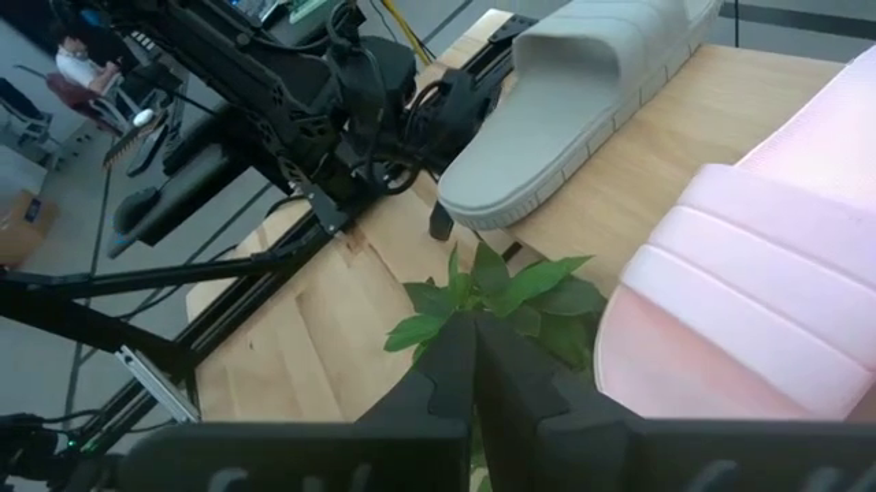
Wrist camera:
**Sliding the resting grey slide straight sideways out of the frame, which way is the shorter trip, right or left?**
right

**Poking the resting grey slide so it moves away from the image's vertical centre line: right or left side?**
left

